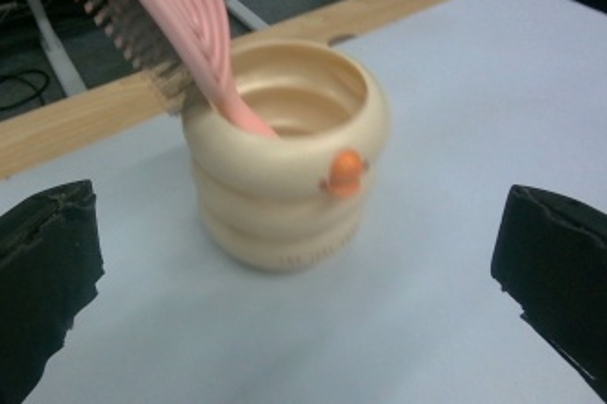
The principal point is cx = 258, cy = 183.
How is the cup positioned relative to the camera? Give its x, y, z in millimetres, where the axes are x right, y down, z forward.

(11, 2, 174)

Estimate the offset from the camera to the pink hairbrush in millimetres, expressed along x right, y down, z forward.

(-33, -71, 159)

